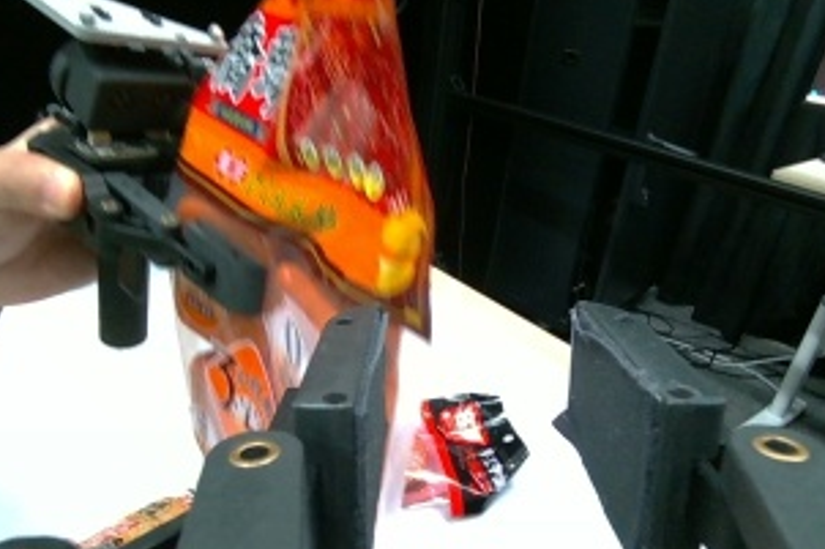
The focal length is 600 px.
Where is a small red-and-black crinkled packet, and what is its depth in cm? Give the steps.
Location: (482, 452)
Edges: (437, 460), (520, 441)
Size in the image = √((520 - 437)² + (460 - 441)²) = 85 px
True size ≈ 6.6 cm
Distance = focal length × true size / size in the image = 600 × 6.6 / 85 = 46.6 cm
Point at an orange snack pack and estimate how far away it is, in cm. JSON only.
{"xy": [301, 165], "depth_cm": 17.6}
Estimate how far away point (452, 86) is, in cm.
156.4
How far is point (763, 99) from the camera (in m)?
1.896
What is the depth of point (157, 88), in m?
0.267
